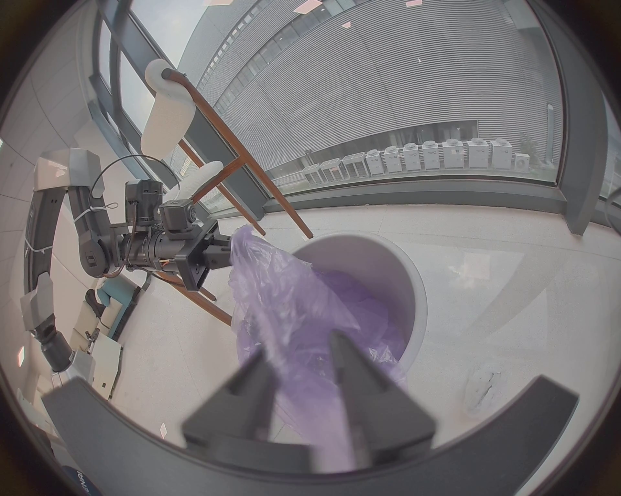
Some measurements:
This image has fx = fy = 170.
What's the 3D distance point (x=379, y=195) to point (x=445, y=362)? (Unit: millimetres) roughly 529 millimetres
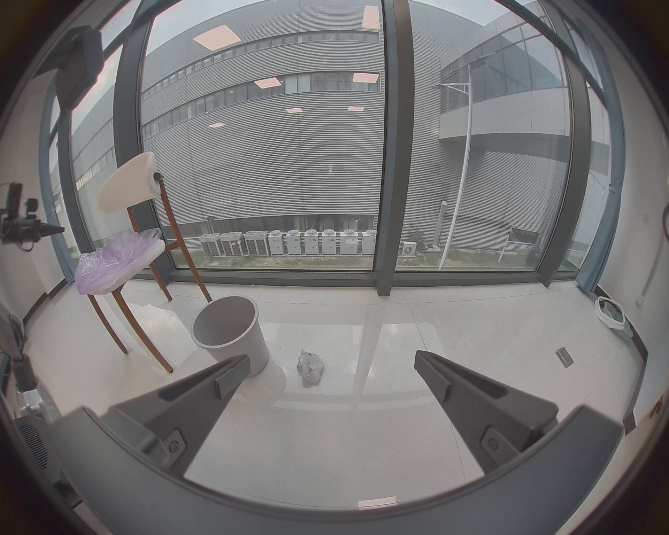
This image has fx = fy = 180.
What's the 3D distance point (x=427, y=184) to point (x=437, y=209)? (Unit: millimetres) roughly 147 millimetres
